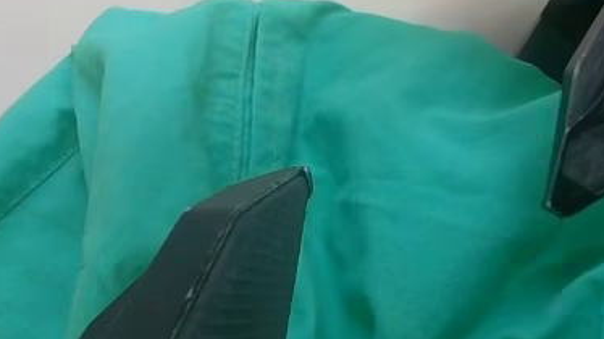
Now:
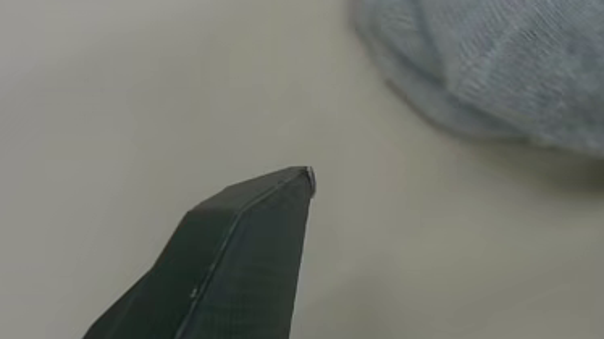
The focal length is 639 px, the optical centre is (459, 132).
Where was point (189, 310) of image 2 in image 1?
on the gripper
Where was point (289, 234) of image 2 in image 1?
on the gripper
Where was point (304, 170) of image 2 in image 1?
on the gripper
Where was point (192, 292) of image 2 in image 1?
on the gripper
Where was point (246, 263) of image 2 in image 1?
on the gripper
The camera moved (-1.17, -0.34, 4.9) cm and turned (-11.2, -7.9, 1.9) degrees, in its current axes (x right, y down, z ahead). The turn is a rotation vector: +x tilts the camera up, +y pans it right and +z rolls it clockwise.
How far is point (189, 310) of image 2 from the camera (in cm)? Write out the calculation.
Same point in image 1: it moves with the camera, so can't triangulate
Depth by eye: about 6.2 cm
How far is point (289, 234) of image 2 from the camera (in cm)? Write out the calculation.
Same point in image 1: it moves with the camera, so can't triangulate
Depth by eye: about 8.9 cm
